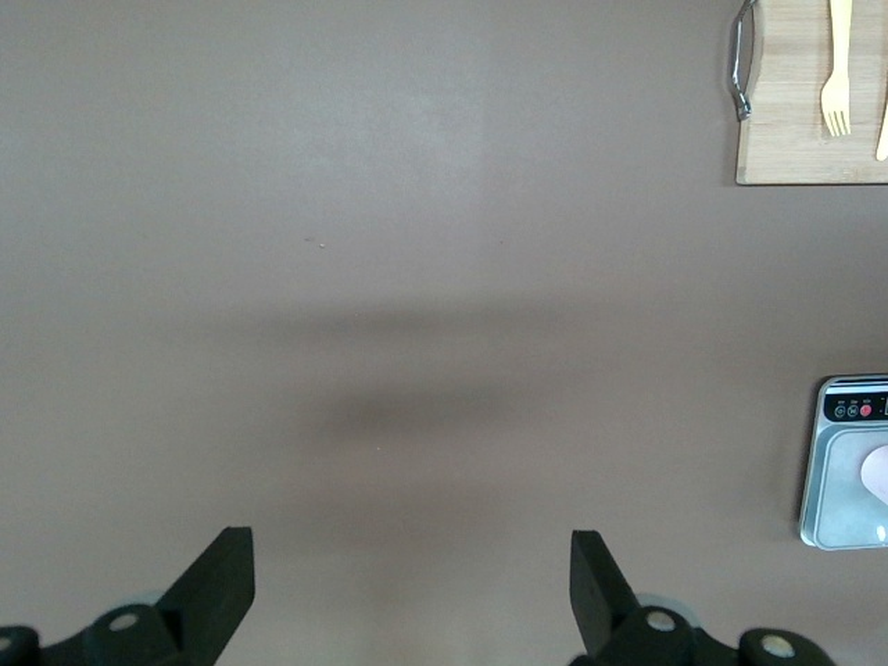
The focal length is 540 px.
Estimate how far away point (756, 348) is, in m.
0.571
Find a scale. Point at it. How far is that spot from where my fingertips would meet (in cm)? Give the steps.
Where the fingertips would meet: at (414, 542), depth: about 16.4 cm
Scale: at (838, 472), depth: about 57.5 cm
Forward = object depth - fingertip depth = 57.5 - 16.4 = 41.1 cm
Right of the fingertips: about 43.2 cm
Down from the fingertips: about 8.2 cm
Straight-line distance = sqrt(forward^2 + right^2 + down^2) = sqrt(41.1^2 + 43.2^2 + 8.2^2) = 60.2 cm
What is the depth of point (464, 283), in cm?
53.4
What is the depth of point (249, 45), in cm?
47.2
